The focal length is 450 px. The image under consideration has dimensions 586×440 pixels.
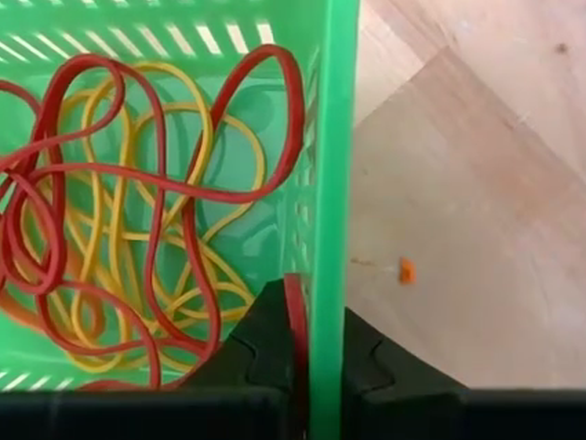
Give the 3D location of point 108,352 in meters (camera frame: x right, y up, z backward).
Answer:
(-0.056, -0.040, -0.129)

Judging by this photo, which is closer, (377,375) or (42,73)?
(377,375)

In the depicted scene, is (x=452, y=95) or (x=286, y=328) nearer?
(x=286, y=328)

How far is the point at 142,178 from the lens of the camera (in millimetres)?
118

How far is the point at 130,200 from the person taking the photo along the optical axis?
0.128 meters

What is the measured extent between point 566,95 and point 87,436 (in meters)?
0.108

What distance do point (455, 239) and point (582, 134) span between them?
1.30 inches

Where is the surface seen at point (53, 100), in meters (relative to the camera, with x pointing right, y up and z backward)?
(-0.071, 0.035, -0.126)

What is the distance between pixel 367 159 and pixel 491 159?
0.027 metres

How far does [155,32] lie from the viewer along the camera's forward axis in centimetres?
12.0

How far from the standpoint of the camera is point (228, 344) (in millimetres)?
73

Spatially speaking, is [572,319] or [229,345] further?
[572,319]

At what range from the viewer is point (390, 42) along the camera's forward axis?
0.110 meters

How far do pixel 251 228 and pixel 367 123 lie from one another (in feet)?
0.132

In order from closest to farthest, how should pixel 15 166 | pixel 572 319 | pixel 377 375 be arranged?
pixel 377 375, pixel 572 319, pixel 15 166

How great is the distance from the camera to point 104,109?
5.14 inches

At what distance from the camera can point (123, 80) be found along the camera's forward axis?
0.401ft

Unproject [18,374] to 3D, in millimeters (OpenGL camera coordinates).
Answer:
(-93, -53, -142)

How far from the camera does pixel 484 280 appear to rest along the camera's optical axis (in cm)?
9.9

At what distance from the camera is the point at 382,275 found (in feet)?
0.363

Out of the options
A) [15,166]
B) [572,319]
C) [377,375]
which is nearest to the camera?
[377,375]

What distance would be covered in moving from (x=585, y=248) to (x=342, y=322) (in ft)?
0.211

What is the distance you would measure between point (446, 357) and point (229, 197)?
62 mm
